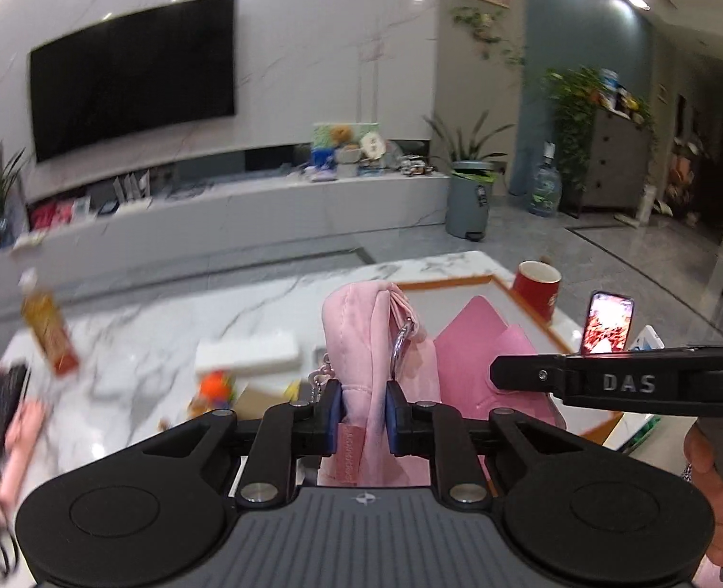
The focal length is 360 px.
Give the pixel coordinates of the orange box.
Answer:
[459, 283]

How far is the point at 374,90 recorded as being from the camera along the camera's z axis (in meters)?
1.74

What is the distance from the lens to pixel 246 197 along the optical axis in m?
1.69

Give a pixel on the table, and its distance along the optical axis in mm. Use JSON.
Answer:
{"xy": [172, 319], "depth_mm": 594}

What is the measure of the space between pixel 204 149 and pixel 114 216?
2.046 ft

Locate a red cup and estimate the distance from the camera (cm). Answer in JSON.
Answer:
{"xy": [537, 290], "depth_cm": 53.7}

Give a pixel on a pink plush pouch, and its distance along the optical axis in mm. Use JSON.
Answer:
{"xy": [372, 347], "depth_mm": 133}

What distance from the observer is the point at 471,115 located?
1.90m

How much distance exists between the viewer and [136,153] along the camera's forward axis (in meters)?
1.60

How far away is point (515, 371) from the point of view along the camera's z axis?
16.3 centimetres

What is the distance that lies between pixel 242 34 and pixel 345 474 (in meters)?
2.03

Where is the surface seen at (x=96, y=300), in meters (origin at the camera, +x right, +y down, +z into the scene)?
(-1.358, 0.025, 1.436)

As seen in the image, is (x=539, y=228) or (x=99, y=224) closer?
(x=99, y=224)

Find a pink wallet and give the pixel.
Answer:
(478, 361)

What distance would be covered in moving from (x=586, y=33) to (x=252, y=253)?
9.309 feet

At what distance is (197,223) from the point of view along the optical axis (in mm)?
1695

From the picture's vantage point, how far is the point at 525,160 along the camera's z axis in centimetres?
212.6

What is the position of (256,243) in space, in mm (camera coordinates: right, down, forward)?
(-558, -271, 1826)

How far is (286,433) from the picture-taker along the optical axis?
8.2cm

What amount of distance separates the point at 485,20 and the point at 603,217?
1.80 meters

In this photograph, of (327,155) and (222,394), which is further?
(327,155)

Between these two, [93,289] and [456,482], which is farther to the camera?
[93,289]
